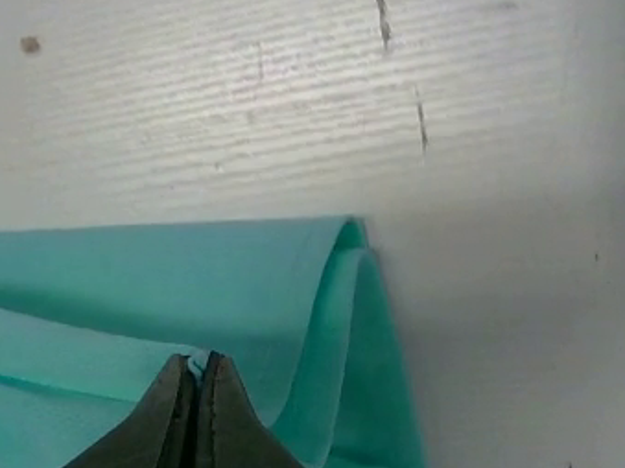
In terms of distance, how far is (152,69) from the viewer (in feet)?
0.746

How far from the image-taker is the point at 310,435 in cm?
21.2

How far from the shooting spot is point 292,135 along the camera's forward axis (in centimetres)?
22.6

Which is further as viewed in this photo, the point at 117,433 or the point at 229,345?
the point at 229,345

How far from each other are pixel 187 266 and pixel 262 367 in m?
0.042

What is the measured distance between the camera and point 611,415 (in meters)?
0.224

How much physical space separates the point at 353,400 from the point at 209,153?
0.090 m

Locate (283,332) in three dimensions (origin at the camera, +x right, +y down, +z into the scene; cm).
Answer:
(-0.9, 3.0, 21.9)

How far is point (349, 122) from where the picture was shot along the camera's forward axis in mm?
224

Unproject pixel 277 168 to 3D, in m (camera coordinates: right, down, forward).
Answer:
(-0.011, -0.020, 0.227)

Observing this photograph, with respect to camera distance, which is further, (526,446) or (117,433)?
(526,446)

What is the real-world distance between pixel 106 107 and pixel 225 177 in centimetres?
4.5

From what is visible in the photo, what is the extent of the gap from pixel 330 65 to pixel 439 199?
5.2cm

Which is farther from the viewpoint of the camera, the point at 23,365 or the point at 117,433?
the point at 23,365

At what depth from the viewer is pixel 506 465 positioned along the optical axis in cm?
22.9

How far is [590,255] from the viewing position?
221 millimetres

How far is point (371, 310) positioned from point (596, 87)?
90 mm

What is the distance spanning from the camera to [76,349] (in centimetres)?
21.8

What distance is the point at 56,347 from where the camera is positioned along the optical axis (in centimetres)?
21.9

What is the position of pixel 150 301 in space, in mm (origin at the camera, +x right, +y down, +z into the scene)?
(-53, 22, 230)

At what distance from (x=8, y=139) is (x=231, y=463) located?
18.3 cm
